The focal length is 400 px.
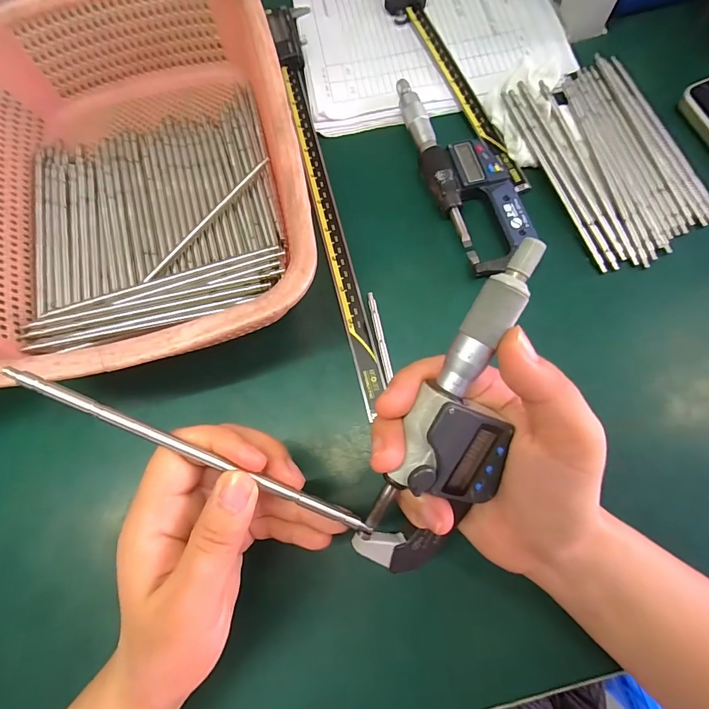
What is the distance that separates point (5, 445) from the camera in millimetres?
286

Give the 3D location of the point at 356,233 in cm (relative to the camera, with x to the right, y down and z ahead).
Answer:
(0.2, -9.3, 30.9)

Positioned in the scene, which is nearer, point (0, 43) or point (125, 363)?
point (125, 363)

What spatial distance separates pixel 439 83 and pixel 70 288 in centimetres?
33.0

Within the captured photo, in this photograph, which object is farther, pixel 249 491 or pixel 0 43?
pixel 0 43

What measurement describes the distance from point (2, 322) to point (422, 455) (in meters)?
0.275

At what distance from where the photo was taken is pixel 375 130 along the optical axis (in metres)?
0.332

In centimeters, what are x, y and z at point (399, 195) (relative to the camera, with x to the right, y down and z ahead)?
(3.5, -12.3, 31.3)

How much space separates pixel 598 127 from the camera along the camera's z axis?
31.0 centimetres

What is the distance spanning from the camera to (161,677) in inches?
6.06

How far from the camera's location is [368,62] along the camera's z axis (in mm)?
349

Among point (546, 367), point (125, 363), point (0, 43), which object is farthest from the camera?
point (0, 43)

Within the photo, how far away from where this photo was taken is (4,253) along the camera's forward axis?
0.275 metres

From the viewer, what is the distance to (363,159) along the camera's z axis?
12.83 inches

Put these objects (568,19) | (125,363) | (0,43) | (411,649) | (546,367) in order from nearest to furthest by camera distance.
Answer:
(546,367) → (125,363) → (411,649) → (0,43) → (568,19)

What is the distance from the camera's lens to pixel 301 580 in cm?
25.3

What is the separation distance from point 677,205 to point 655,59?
0.153 m

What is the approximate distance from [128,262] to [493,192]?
27.2cm

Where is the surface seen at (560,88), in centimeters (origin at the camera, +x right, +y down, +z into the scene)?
(16.3, -21.0, 31.9)

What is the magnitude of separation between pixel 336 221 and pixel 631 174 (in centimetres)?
22.3

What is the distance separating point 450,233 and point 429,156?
2.42 inches

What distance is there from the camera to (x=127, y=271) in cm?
29.5
